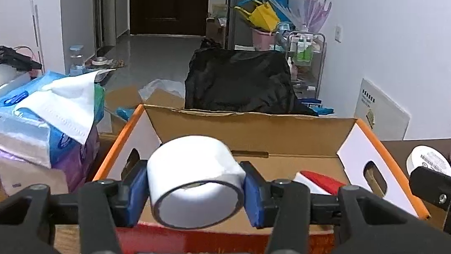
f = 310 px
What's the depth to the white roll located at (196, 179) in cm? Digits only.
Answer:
11.8
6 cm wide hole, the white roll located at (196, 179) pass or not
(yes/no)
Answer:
yes
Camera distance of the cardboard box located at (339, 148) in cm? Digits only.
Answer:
44.2
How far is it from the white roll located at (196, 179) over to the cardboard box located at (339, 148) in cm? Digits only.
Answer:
39.7
